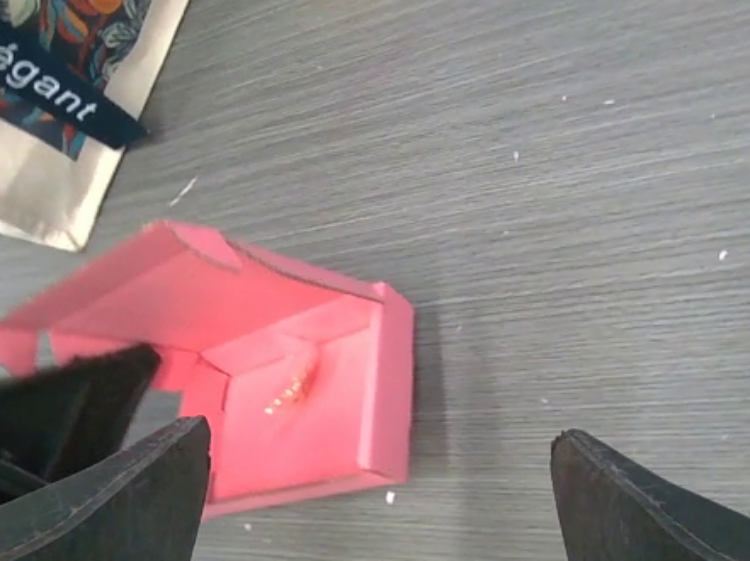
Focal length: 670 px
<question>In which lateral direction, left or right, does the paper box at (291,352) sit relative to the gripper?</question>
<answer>left</answer>
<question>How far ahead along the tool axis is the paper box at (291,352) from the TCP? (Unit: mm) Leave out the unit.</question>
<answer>126</answer>
